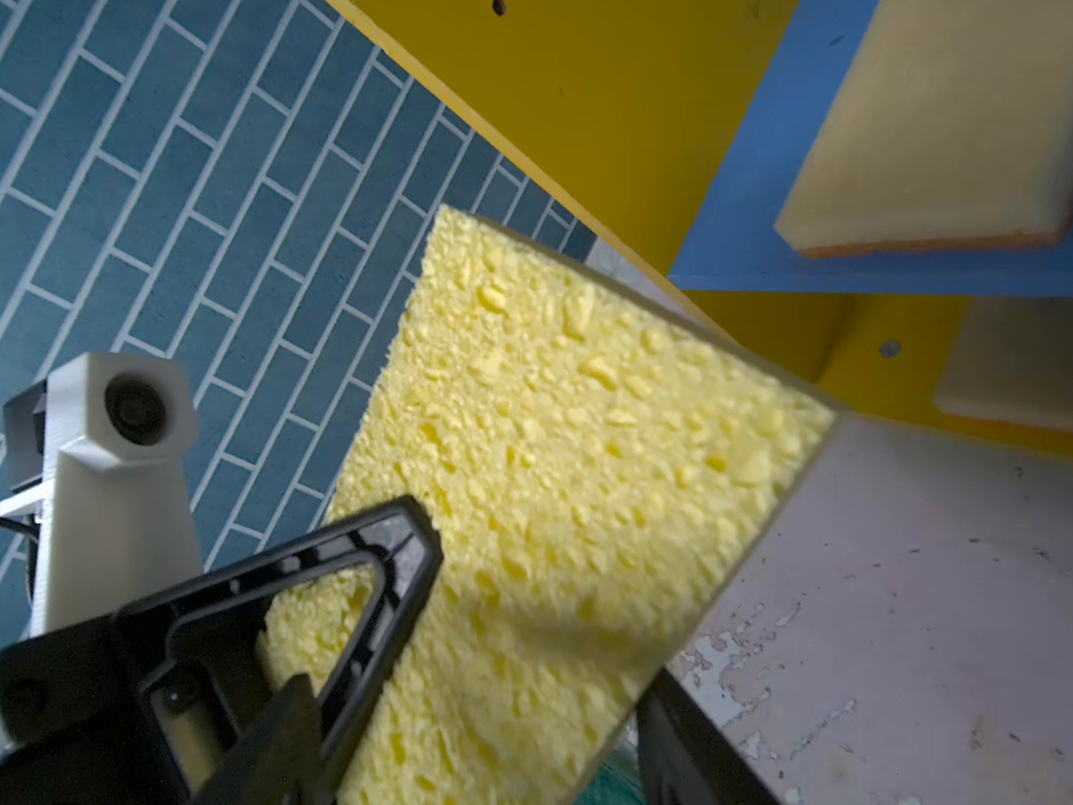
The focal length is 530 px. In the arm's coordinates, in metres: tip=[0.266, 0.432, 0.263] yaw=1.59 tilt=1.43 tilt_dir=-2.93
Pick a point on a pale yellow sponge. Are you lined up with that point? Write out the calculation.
Pale yellow sponge: pixel (599, 453)
Spot straight below the gripper: (463, 695)
Gap right in the picture ≈ 0.042 m
Gap up in the picture ≈ 0.020 m
Picture right, in the arm's axes = (cos(yaw), sin(yaw)) = (cos(1.59), sin(1.59)) = (-0.019, 1.000)
Picture up, in the arm's axes = (-sin(yaw), cos(yaw)) = (-1.000, -0.019)
Move = gap right × picture right + gap up × picture up = 0.042 × (-0.019, 1.000) + 0.020 × (-1.000, -0.019) = (-0.021, 0.042) m
New position = tip + move = (0.266, 0.432) + (-0.021, 0.042) = (0.245, 0.474) m
Distance to move = √((-0.021)² + 0.042²) = 0.047 m
Lined up (within 0.02 m)? 0.047 ≥ 0.02, so no
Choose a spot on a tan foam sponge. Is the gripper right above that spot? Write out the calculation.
Tan foam sponge: pixel (951, 155)
Spot straight below the gripper: (463, 695)
Gap right in the picture ≈ 0.124 m
Gap up in the picture ≈ 0.114 m
Picture right, in the arm's axes = (cos(yaw), sin(yaw)) = (cos(1.59), sin(1.59)) = (-0.019, 1.000)
Picture up, in the arm's axes = (-sin(yaw), cos(yaw)) = (-1.000, -0.019)
Move = gap right × picture right + gap up × picture up = 0.124 × (-0.019, 1.000) + 0.114 × (-1.000, -0.019) = (-0.116, 0.122) m
New position = tip + move = (0.266, 0.432) + (-0.116, 0.122) = (0.150, 0.554) m
Distance to move = √((-0.116)² + 0.122²) = 0.168 m
Lined up (within 0.02 m)? 0.168 ≥ 0.02, so no
